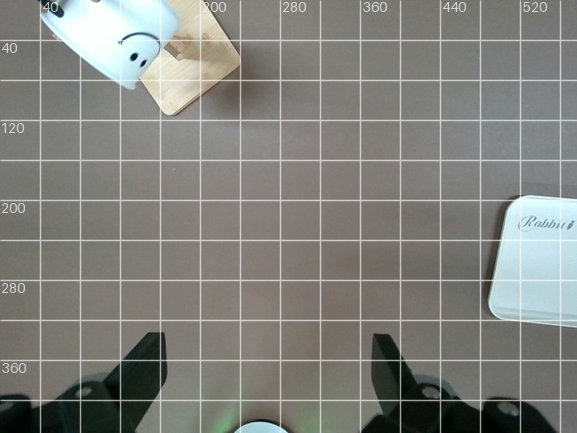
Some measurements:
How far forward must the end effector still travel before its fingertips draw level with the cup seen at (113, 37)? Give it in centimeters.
16.4 centimetres
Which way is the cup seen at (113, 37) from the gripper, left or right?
Left
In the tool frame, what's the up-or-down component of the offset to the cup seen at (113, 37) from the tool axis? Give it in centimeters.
Up: 21.2 centimetres
